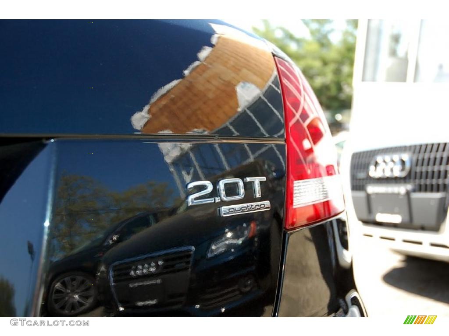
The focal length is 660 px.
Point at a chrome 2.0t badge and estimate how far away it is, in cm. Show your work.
Location: (227, 198)
Edges: (188, 195), (269, 201)
Size in the image = √((269 - 188)² + (201 - 195)²) = 81 px
Actual size ≈ 15.9 cm
Distance = focal length × actual size / size in the image = 660 × 15.9 / 81 = 129.6 cm
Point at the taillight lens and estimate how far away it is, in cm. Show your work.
Location: (307, 153)
Edges: (293, 64), (316, 222)
Size in the image = √((316 - 293)² + (222 - 64)²) = 160 px
Actual size ≈ 34.0 cm
Distance = focal length × actual size / size in the image = 660 × 34.0 / 160 = 140.2 cm
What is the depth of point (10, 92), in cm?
123.9
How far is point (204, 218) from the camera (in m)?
1.279
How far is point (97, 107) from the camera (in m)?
1.248
